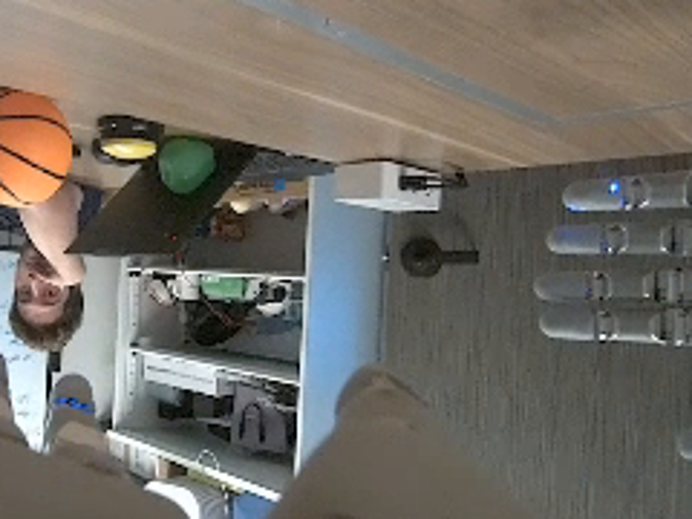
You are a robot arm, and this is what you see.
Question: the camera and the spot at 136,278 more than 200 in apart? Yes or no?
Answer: no

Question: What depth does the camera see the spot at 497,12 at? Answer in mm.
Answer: 406 mm

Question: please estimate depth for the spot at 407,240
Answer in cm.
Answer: 159.9 cm

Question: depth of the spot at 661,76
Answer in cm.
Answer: 54.4 cm

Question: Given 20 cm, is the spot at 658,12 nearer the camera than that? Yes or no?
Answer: no

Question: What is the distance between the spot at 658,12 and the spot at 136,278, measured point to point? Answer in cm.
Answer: 216.1 cm

